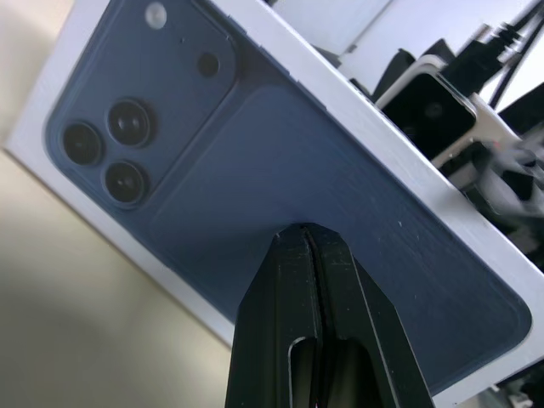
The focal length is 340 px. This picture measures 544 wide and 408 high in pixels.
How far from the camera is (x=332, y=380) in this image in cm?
6.0

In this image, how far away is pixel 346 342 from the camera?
0.057m

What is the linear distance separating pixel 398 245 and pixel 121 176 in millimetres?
93

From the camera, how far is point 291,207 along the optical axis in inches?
4.04

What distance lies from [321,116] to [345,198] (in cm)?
2.5

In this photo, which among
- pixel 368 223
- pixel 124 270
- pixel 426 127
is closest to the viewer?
pixel 368 223

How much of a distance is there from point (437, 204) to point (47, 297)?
0.124 m

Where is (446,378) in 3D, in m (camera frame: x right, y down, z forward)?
(0.058, 0.057, 0.110)

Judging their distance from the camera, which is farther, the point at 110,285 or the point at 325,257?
the point at 110,285

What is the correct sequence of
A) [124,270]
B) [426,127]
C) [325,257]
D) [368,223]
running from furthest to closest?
[426,127] → [124,270] → [368,223] → [325,257]

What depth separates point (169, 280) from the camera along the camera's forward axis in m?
0.128

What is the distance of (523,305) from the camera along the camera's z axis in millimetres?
98

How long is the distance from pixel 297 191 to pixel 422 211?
36 millimetres

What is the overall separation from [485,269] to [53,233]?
143 mm

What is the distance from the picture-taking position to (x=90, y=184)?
0.122 metres

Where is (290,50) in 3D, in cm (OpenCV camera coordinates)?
(0.5, -4.2, 8.9)

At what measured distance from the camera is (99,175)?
117mm

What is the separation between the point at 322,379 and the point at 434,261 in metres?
0.056

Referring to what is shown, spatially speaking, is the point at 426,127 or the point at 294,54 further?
the point at 426,127

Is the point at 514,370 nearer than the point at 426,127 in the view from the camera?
Yes

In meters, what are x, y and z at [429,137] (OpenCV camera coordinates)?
(0.085, -0.037, 0.182)

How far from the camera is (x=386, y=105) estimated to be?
0.187 meters

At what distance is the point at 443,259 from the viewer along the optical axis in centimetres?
9.8
